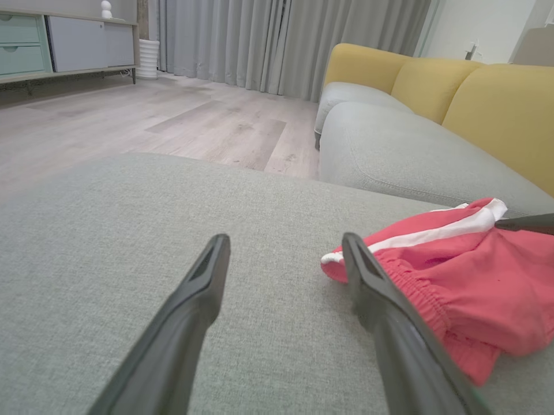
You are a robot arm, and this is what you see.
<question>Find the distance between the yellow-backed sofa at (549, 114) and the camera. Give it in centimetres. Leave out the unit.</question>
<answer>82</answer>
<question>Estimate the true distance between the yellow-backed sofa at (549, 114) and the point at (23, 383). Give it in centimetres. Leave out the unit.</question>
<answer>125</answer>
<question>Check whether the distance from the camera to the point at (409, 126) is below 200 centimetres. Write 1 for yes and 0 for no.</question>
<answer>1</answer>
